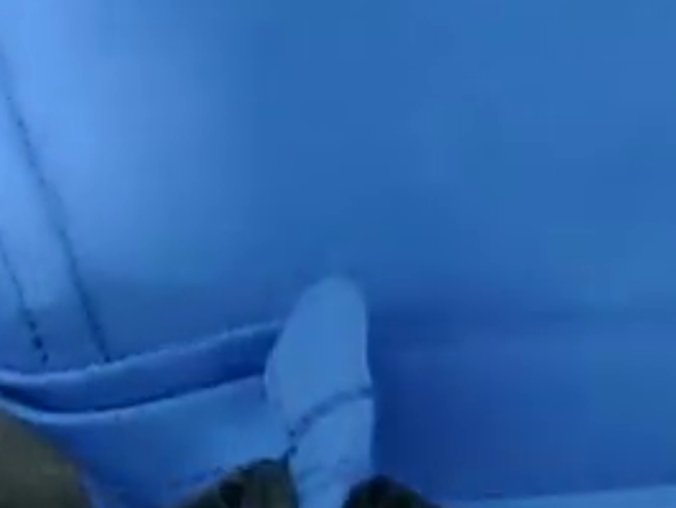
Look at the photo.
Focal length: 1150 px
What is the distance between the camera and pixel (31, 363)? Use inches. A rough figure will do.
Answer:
Depth: 5 in.
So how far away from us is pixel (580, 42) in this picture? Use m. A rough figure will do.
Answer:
Around 0.13 m.
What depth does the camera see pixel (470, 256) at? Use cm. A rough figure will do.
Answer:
It's roughly 14 cm from the lens.
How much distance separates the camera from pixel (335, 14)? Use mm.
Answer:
Maybe 132 mm.
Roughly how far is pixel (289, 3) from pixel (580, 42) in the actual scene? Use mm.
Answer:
They're about 33 mm apart.
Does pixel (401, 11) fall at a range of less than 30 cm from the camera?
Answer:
yes
